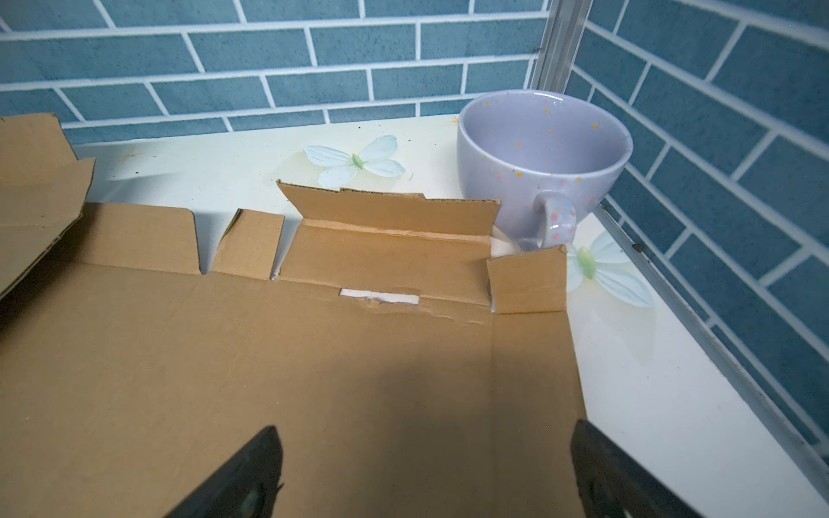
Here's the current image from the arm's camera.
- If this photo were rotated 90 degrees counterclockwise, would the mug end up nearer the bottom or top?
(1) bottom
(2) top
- (2) top
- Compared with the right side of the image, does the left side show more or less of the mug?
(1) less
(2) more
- (1) less
